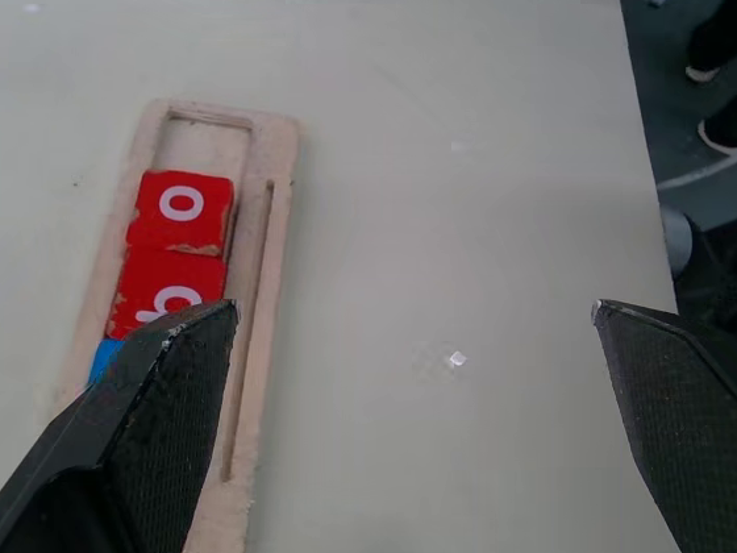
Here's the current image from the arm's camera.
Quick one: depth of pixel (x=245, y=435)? 6.1 in
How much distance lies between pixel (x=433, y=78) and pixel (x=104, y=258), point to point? 6.1 in
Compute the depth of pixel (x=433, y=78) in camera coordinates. 9.1 in
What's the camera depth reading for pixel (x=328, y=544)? 5.9 in
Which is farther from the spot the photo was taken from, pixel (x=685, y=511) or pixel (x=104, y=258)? pixel (x=104, y=258)
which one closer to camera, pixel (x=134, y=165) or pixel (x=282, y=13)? pixel (x=134, y=165)
